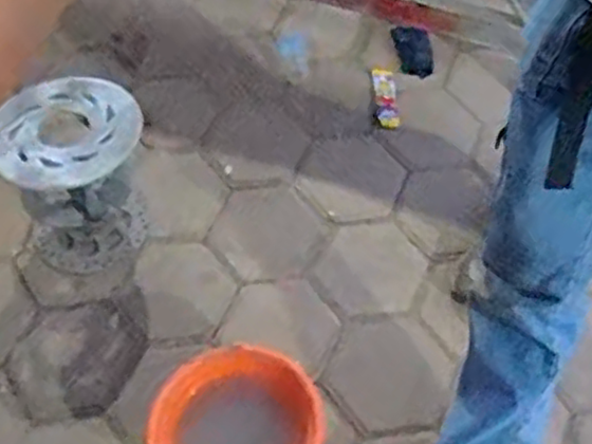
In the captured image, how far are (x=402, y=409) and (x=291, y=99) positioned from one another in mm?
643

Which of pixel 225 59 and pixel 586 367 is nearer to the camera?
pixel 586 367

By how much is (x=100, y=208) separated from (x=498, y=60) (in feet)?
2.741

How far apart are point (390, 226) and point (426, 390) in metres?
0.307

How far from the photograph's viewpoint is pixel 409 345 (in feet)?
3.997

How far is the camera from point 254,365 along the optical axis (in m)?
1.117

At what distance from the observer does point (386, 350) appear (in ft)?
3.994

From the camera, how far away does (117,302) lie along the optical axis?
4.202ft

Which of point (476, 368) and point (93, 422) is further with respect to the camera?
point (93, 422)

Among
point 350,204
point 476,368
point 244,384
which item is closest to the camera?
point 476,368

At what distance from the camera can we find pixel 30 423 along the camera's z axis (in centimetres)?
118.9

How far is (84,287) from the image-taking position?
129.5cm

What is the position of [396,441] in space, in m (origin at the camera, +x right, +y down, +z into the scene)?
(0.159, 0.345, 1.140)

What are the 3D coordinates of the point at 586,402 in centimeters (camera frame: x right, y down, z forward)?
(48.0, 29.9, 118.4)

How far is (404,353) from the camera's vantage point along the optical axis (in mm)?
1212

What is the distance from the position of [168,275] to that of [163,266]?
1.9 cm

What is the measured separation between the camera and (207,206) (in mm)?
1362

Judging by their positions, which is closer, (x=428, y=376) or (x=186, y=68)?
(x=428, y=376)

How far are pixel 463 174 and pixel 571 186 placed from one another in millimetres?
615

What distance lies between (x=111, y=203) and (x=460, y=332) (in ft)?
2.135

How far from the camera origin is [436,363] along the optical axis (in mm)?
1198

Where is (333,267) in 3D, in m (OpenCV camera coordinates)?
(0.068, 0.083, 1.309)

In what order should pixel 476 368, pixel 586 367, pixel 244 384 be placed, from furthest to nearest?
pixel 586 367
pixel 244 384
pixel 476 368
